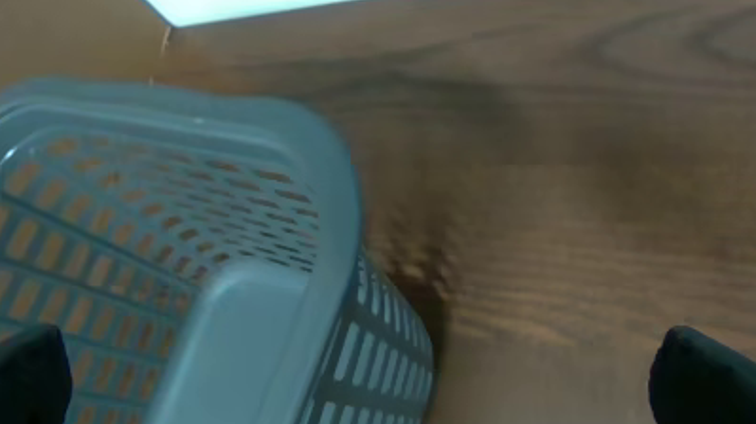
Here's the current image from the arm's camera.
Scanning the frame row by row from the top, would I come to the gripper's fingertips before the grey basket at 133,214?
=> No.
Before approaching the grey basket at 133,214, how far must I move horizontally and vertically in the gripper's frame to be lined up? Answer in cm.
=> The in-plane displacement from the gripper axis to the grey basket at 133,214 amounts to 16.9 cm left and 18.4 cm down.
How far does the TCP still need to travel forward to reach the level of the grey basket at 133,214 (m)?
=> The remaining forward travel before the fingers are even with the grey basket at 133,214 is 0.327 m.
